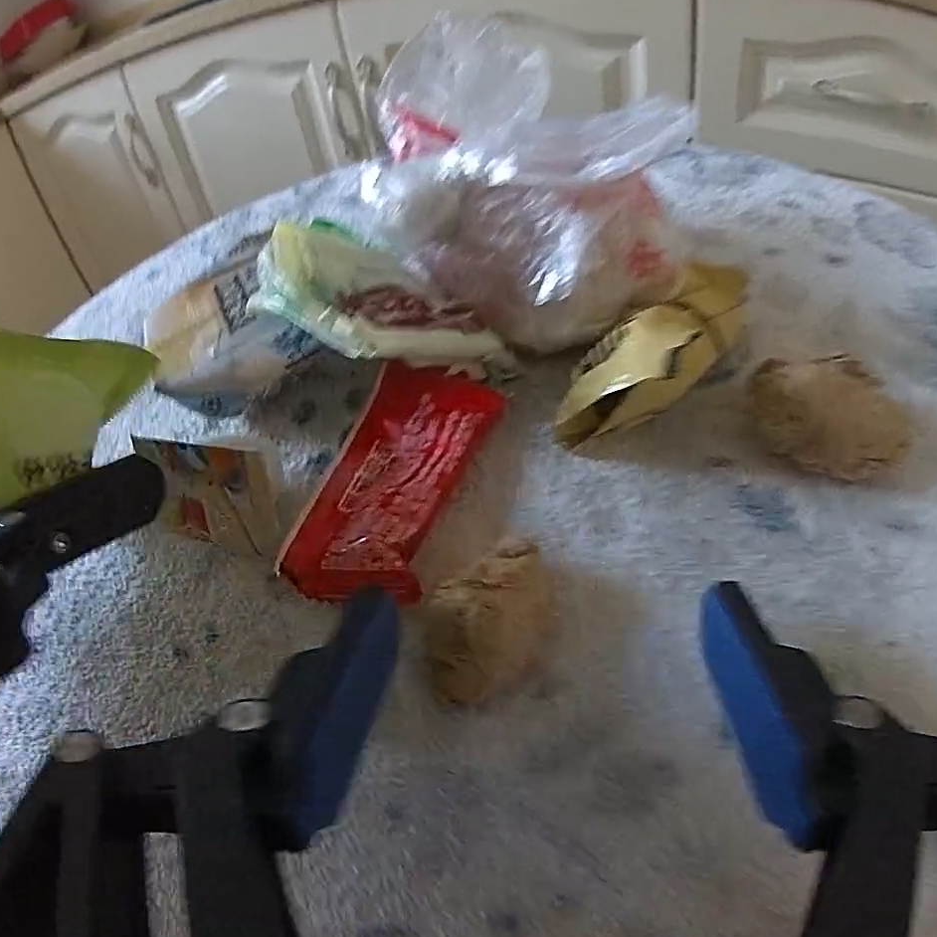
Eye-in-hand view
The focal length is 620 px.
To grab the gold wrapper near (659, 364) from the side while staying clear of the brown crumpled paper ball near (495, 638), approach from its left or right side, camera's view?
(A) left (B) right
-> B
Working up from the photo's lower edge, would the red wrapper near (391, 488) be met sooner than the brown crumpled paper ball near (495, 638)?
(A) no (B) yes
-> A
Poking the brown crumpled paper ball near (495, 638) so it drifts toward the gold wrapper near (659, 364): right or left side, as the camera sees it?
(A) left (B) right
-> A
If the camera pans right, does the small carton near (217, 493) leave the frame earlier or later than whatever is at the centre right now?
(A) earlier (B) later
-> A
